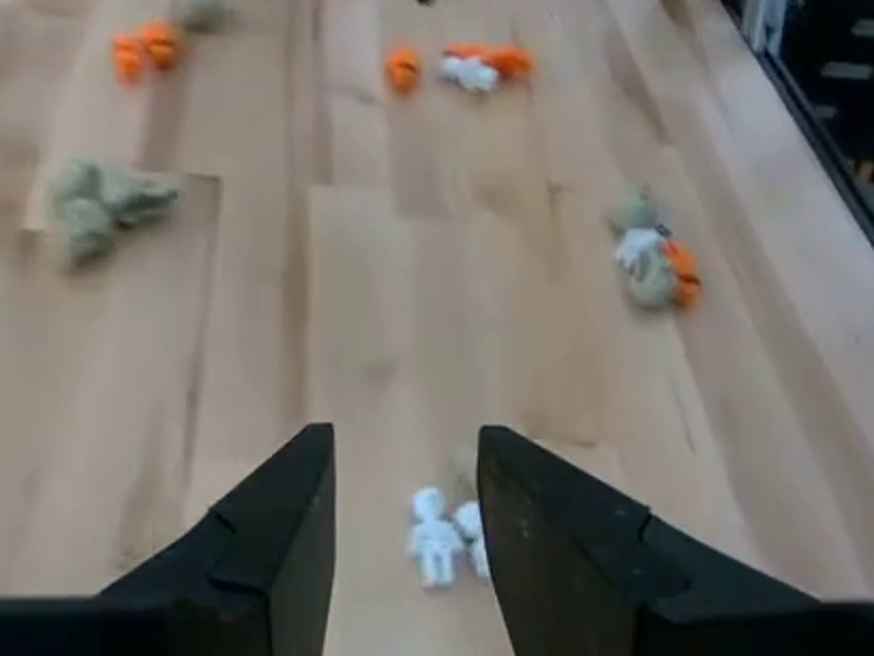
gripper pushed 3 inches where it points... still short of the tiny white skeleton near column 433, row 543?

yes

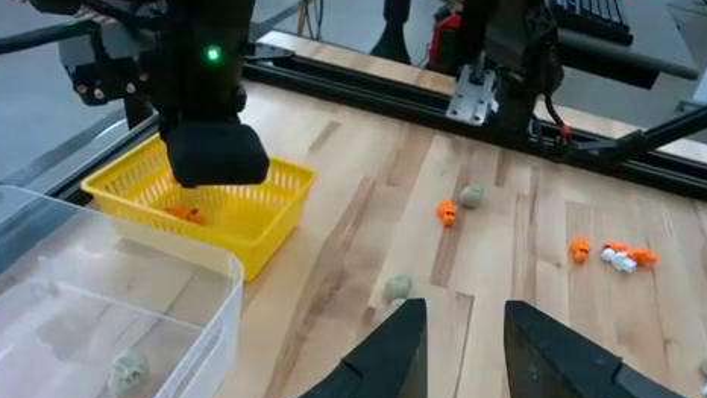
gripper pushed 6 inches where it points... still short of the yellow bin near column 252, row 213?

yes

